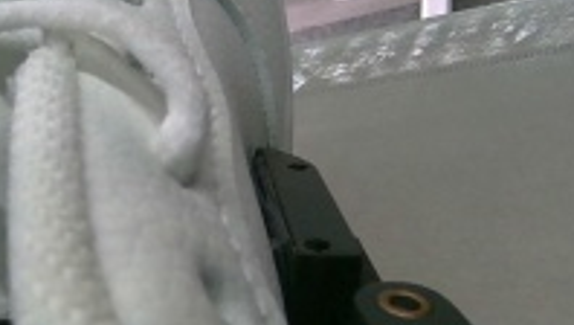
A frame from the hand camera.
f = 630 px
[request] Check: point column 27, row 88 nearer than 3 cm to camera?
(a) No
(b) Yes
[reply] a
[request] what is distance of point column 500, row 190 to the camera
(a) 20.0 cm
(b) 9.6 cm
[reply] a
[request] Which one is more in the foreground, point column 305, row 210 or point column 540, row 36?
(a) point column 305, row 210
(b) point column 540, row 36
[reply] a
